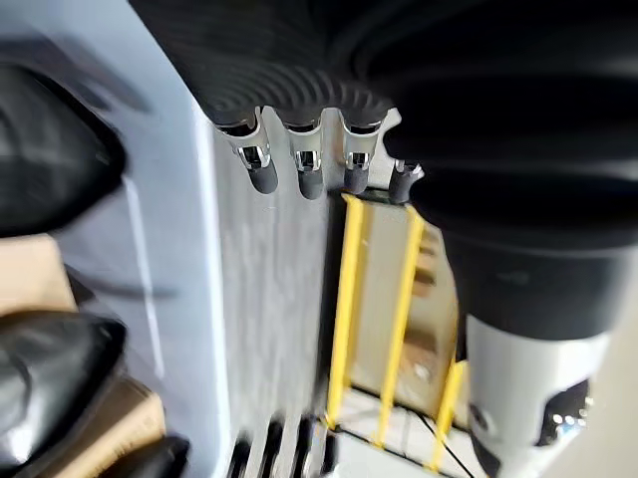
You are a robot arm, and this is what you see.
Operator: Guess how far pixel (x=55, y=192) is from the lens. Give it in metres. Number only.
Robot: 0.293
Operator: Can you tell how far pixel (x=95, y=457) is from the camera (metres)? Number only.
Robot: 0.328
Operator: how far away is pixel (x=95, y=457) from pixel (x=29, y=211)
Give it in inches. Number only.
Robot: 10.2
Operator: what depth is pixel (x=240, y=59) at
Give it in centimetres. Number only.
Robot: 7.2
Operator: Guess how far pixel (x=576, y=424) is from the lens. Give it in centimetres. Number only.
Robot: 6.3
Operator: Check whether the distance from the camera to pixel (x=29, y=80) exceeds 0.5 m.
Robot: no
